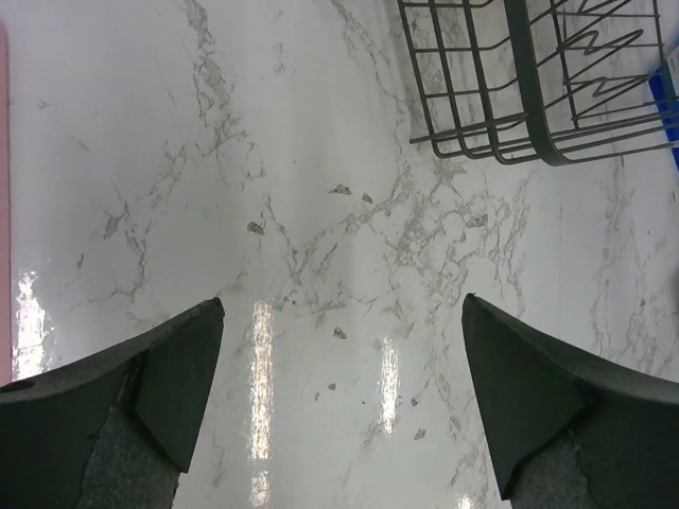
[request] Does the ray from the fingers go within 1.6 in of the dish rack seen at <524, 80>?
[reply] no
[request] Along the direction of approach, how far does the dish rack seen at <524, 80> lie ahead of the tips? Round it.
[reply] roughly 10 cm
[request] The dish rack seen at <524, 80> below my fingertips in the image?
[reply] no
